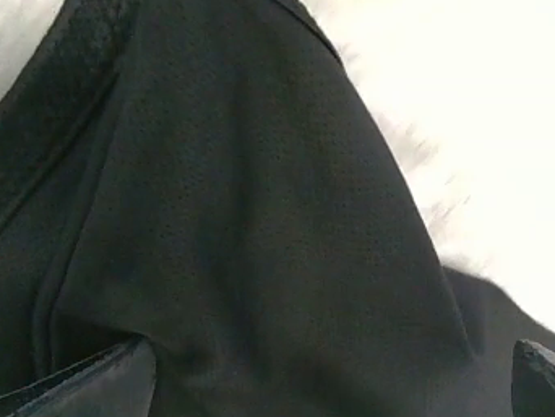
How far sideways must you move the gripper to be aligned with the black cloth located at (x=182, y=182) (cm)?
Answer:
left: 3.0
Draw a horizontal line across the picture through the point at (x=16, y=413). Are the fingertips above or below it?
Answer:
above
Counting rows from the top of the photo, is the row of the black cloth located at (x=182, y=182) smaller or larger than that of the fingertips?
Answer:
smaller
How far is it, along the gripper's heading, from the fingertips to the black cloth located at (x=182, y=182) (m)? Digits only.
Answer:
0.019
